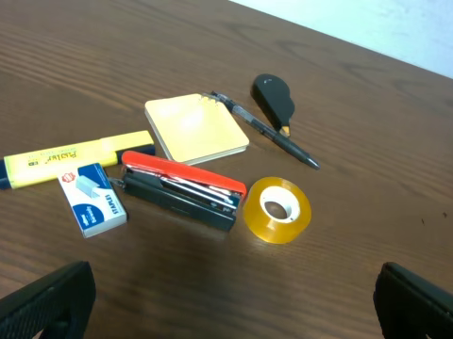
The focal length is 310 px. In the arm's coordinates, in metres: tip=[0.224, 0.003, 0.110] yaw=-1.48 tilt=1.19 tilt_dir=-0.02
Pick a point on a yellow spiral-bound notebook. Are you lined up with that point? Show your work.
Yellow spiral-bound notebook: pixel (199, 133)
Going straight down, the gripper lands: below the picture
Offset right in the picture ≈ -0.002 m
Offset up in the picture ≈ 0.182 m
Picture right, in the arm's axes = (cos(yaw), sin(yaw)) = (cos(-1.48), sin(-1.48)) = (0.091, -0.996)
Picture up, in the arm's axes = (-sin(yaw), cos(yaw)) = (0.996, 0.091)
Move = offset right × picture right + offset up × picture up = -0.002 × (0.091, -0.996) + 0.182 × (0.996, 0.091) = (0.181, 0.019) m
Goal = tip + move = (0.224, 0.003) + (0.181, 0.019) = (0.405, 0.022) m
Length of the move = √(0.181² + 0.019²) = 0.182 m
Lined up (within 0.02 m)? 0.182 ≥ 0.02, so no
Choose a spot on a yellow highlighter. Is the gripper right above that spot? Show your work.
Yellow highlighter: pixel (24, 169)
Going straight down, the gripper lands: below the picture
Offset right in the picture ≈ -0.125 m
Offset up in the picture ≈ 0.106 m
Picture right, in the arm's axes = (cos(yaw), sin(yaw)) = (cos(-1.48), sin(-1.48)) = (0.091, -0.996)
Picture up, in the arm's axes = (-sin(yaw), cos(yaw)) = (0.996, 0.091)
Move = offset right × picture right + offset up × picture up = -0.125 × (0.091, -0.996) + 0.106 × (0.996, 0.091) = (0.094, 0.134) m
Goal = tip + move = (0.224, 0.003) + (0.094, 0.134) = (0.318, 0.137) m
Length of the move = √(0.094² + 0.134²) = 0.164 m
Lined up (within 0.02 m)? 0.164 ≥ 0.02, so no
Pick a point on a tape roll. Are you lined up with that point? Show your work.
Tape roll: pixel (277, 230)
Going straight down, the gripper lands: below the picture
Offset right in the picture ≈ 0.068 m
Offset up in the picture ≈ 0.087 m
Picture right, in the arm's axes = (cos(yaw), sin(yaw)) = (cos(-1.48), sin(-1.48)) = (0.091, -0.996)
Picture up, in the arm's axes = (-sin(yaw), cos(yaw)) = (0.996, 0.091)
Move = offset right × picture right + offset up × picture up = 0.068 × (0.091, -0.996) + 0.087 × (0.996, 0.091) = (0.093, -0.060) m
Goal = tip + move = (0.224, 0.003) + (0.093, -0.060) = (0.317, -0.057) m
Length of the move = √(0.093² + (-0.060)²) = 0.111 m
Lined up (within 0.02 m)? 0.111 ≥ 0.02, so no
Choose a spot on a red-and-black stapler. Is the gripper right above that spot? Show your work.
Red-and-black stapler: pixel (191, 191)
Going straight down, the gripper lands: below the picture
Offset right in the picture ≈ -0.003 m
Offset up in the picture ≈ 0.109 m
Picture right, in the arm's axes = (cos(yaw), sin(yaw)) = (cos(-1.48), sin(-1.48)) = (0.091, -0.996)
Picture up, in the arm's axes = (-sin(yaw), cos(yaw)) = (0.996, 0.091)
Move = offset right × picture right + offset up × picture up = -0.003 × (0.091, -0.996) + 0.109 × (0.996, 0.091) = (0.108, 0.013) m
Goal = tip + move = (0.224, 0.003) + (0.108, 0.013) = (0.332, 0.016) m
Length of the move = √(0.108² + 0.013²) = 0.109 m
Lined up (within 0.02 m)? 0.109 ≥ 0.02, so no
